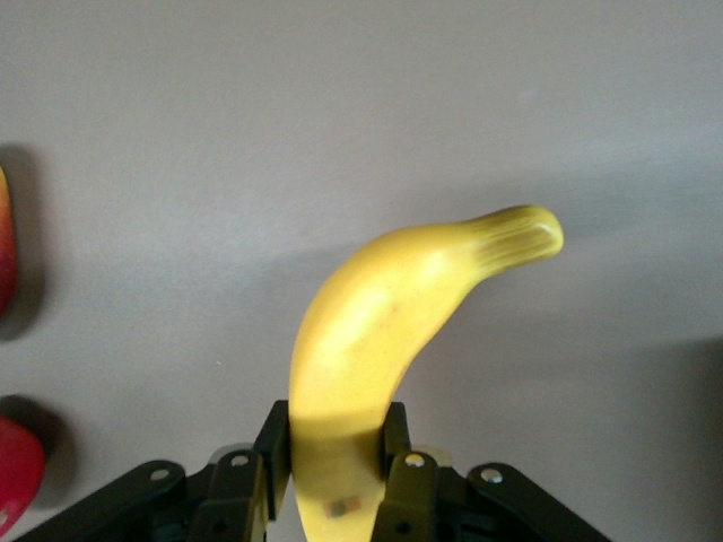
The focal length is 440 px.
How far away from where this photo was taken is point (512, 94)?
230 millimetres

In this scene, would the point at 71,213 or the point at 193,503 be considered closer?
the point at 193,503

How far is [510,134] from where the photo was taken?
0.232 meters

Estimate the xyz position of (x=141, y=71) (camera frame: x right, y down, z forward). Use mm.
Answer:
(-127, -116, 246)

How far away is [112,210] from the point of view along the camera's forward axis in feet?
0.842

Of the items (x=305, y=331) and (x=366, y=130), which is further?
(x=366, y=130)

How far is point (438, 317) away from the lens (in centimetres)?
13.4

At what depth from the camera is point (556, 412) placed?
0.809 feet

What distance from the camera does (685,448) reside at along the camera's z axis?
0.242m

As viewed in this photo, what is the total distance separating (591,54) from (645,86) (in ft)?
0.106

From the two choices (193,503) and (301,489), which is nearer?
(193,503)

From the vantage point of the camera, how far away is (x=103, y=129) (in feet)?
0.826

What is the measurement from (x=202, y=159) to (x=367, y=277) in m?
0.163

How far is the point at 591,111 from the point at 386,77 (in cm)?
10.9

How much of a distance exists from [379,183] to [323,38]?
0.083m

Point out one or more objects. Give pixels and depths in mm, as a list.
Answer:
- banana (384, 306): 129 mm

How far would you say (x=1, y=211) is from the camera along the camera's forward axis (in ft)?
0.798

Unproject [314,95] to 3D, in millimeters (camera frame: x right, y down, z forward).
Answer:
(-28, -99, 239)
